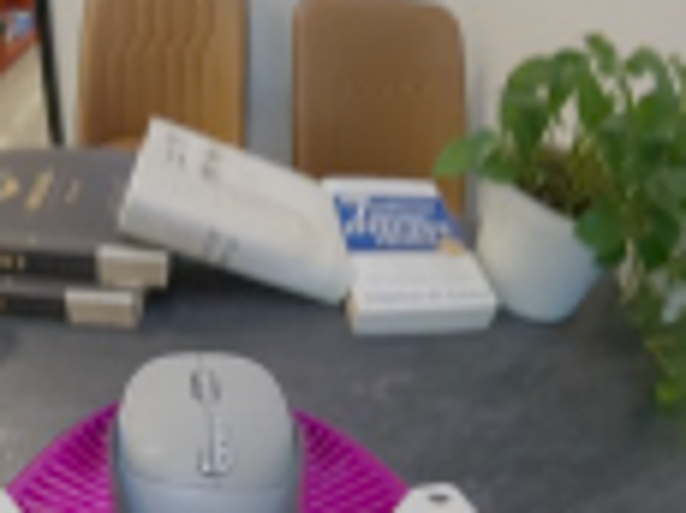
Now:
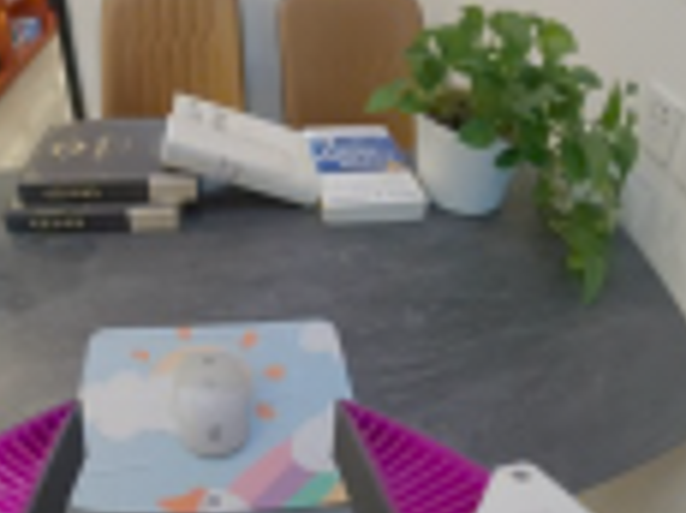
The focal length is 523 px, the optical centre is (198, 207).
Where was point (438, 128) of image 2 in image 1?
[530, 204]
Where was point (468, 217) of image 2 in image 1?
[540, 324]
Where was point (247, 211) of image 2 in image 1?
[240, 305]
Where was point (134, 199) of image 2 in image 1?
[75, 277]
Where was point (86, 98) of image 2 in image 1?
[62, 108]
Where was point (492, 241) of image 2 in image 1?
[571, 362]
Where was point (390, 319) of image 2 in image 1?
hidden
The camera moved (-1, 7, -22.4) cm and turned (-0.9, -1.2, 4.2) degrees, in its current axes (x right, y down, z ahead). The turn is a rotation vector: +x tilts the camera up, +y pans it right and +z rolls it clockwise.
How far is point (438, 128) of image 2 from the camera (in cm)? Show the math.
In image 1: (530, 204)
Lens distortion: too large to triangulate
Estimated depth ≈ 59.4 cm
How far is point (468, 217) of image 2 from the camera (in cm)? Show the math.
In image 1: (540, 324)
Lens distortion: too large to triangulate
Estimated depth ≈ 64.2 cm
